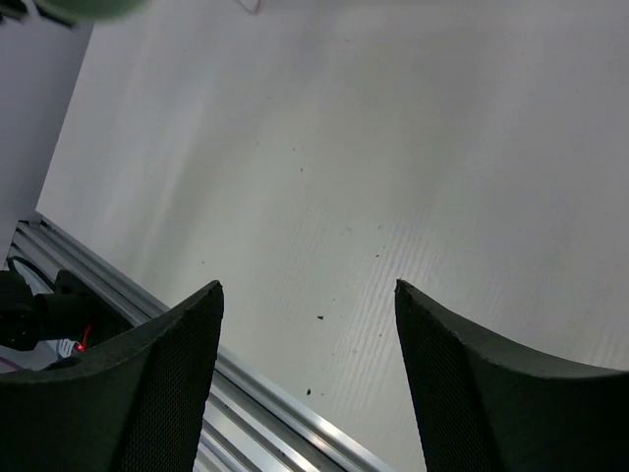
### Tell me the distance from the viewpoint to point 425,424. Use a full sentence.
Relative to the camera, point 425,424 sits at a depth of 11.0 cm.

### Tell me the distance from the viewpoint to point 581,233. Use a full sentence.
Relative to the camera, point 581,233 sits at a depth of 25.9 cm.

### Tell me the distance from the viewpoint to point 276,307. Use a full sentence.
Relative to the camera, point 276,307 sits at a depth of 38.4 cm.

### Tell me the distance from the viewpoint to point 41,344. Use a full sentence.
Relative to the camera, point 41,344 sits at a depth of 60.3 cm.

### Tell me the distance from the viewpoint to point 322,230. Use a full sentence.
Relative to the camera, point 322,230 sits at a depth of 36.8 cm.

